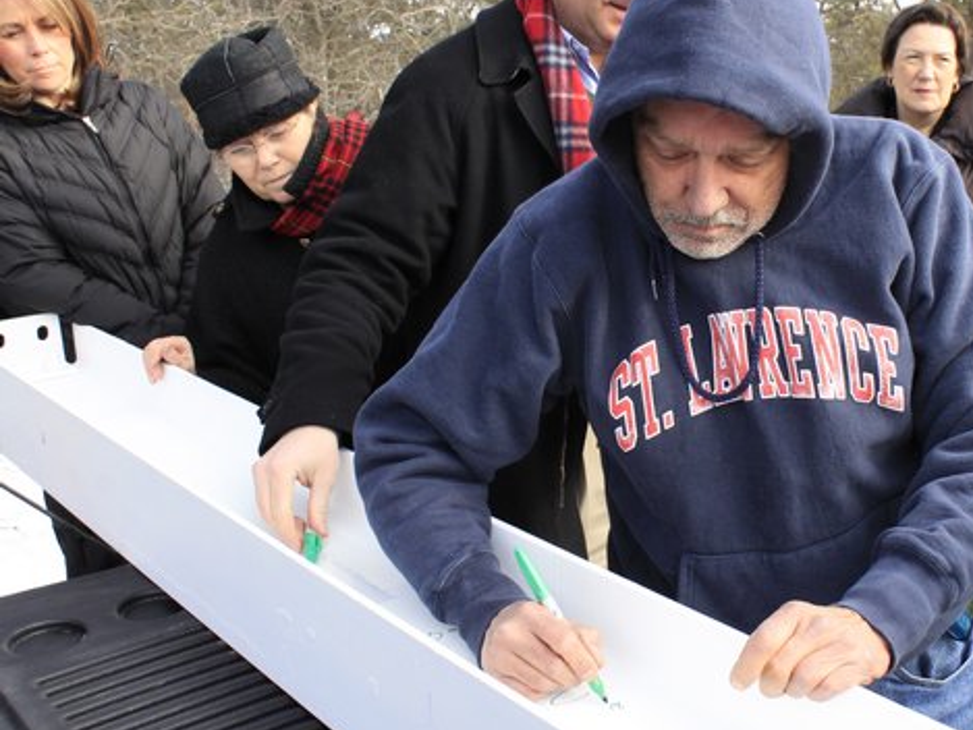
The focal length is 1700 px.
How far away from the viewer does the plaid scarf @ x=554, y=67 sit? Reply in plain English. 2.53 meters, roughly.
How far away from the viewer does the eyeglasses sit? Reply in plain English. 2.91 meters, roughly.
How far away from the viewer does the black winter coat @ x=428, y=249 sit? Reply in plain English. 2.52 meters, roughly.
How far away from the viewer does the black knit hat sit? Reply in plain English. 2.87 meters, roughly.
